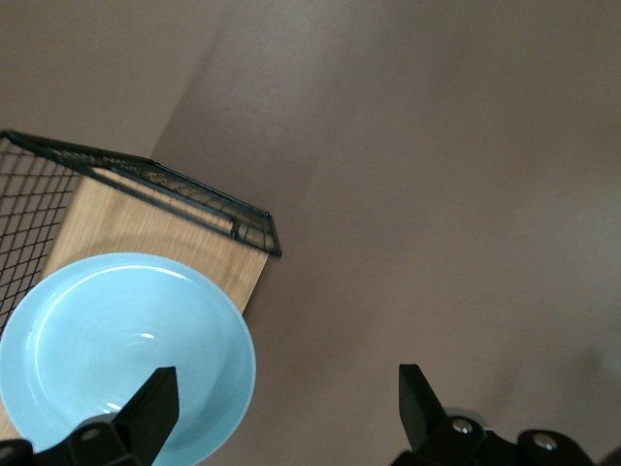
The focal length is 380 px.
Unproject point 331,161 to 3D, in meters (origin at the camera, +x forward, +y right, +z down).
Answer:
(0.458, 0.022, -0.089)

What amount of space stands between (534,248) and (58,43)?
2.062 ft

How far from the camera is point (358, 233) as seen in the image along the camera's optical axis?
476 mm

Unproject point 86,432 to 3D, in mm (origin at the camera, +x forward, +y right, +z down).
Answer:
(103, -62, 55)

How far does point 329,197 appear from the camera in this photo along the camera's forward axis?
0.464 meters

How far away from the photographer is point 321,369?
1.627 ft

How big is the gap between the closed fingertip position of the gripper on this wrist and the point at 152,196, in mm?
184

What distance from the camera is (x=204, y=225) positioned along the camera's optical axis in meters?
0.289

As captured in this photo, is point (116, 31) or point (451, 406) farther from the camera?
point (451, 406)

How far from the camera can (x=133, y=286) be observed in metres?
0.283

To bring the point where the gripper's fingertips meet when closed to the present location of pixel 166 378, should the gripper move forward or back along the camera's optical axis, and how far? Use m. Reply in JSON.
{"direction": "back", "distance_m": 0.025}

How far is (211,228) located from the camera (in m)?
0.284

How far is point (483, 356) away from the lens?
1.729 feet

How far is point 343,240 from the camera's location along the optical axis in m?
0.474

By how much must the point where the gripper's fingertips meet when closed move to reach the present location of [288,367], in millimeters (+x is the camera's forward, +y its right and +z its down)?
(326, -21, 114)

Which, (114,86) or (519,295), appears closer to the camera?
(114,86)

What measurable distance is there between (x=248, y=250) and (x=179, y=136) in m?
0.209

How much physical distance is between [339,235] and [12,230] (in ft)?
1.230

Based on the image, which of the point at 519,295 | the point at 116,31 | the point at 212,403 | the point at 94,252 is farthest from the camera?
the point at 519,295

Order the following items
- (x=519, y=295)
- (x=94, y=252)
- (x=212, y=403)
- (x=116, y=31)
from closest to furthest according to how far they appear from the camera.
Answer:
(x=94, y=252)
(x=212, y=403)
(x=116, y=31)
(x=519, y=295)

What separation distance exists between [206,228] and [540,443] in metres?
0.245

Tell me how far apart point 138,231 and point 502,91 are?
454mm

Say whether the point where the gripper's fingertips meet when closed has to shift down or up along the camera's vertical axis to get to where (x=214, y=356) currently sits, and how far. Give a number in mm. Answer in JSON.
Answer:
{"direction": "down", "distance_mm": 38}

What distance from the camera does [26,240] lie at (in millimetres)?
422

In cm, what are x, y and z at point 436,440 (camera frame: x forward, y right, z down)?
(9.7, 3.2, 5.4)

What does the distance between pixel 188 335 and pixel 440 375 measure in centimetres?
37.5

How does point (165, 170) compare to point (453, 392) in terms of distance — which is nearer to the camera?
point (165, 170)
